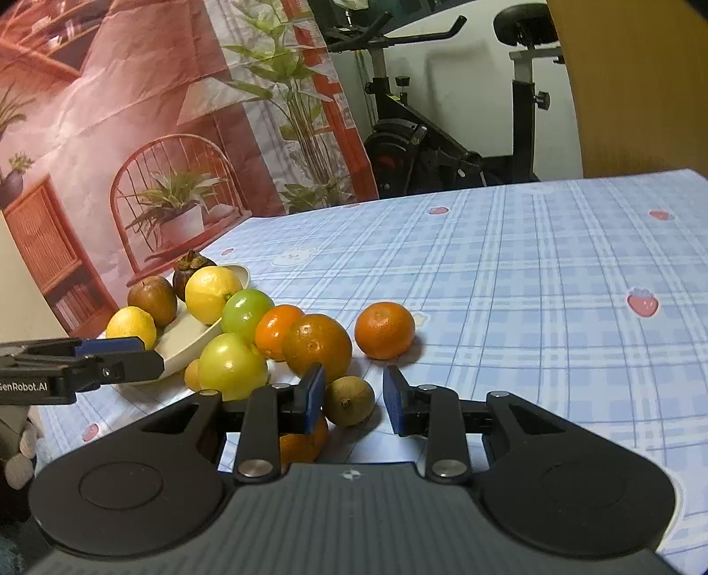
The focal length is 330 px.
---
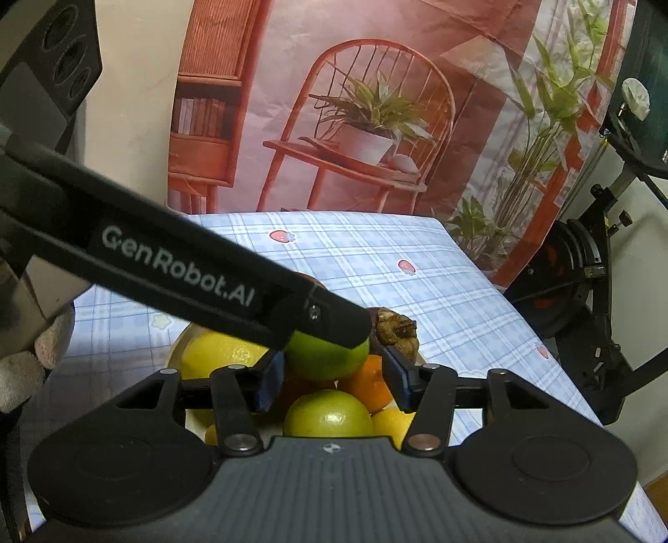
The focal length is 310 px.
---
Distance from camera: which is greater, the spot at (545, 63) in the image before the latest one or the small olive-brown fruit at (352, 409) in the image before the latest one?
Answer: The spot at (545, 63) in the image before the latest one.
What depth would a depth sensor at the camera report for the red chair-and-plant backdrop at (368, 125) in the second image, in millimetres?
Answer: ~717 mm.
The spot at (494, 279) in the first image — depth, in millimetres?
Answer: ~234 mm.
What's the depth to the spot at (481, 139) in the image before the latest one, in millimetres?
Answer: ~1161 mm.
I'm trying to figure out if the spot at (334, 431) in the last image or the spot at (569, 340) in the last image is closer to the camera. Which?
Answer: The spot at (334, 431) in the last image.
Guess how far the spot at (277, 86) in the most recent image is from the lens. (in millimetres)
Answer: ~644 mm.
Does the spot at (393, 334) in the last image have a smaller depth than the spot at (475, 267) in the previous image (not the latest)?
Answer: Yes.
